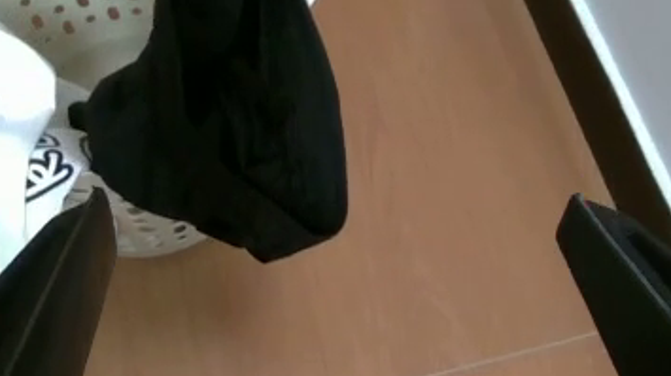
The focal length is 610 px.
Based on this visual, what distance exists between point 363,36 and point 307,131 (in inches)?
21.08

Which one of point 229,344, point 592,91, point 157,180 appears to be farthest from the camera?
point 592,91

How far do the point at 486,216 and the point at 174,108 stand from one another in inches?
20.89

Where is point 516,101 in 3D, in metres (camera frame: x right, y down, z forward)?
(0.262, -0.124, 0.926)

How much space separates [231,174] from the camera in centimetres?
43.7

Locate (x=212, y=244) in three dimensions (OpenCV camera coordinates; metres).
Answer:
(-0.158, 0.074, 0.781)

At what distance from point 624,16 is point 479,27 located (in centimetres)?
22.0

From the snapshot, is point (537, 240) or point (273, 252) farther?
point (537, 240)

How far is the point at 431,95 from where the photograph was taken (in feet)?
3.001

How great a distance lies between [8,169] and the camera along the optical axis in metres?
0.434

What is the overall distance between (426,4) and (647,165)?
402 mm

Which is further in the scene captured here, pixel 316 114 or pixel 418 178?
pixel 418 178

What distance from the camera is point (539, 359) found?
765 millimetres

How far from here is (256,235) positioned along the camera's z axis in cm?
46.7

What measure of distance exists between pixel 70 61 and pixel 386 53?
0.448 metres

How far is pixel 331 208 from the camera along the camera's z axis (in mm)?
478

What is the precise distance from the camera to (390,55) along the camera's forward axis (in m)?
0.938

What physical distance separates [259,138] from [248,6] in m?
0.097

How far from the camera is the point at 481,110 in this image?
91.2cm

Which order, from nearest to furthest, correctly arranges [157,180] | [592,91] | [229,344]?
1. [157,180]
2. [229,344]
3. [592,91]

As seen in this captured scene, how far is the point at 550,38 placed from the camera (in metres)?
0.963

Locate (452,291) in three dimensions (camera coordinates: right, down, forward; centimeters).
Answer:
(15.0, 13.4, 79.0)

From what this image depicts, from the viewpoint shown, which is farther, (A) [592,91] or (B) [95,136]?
(A) [592,91]
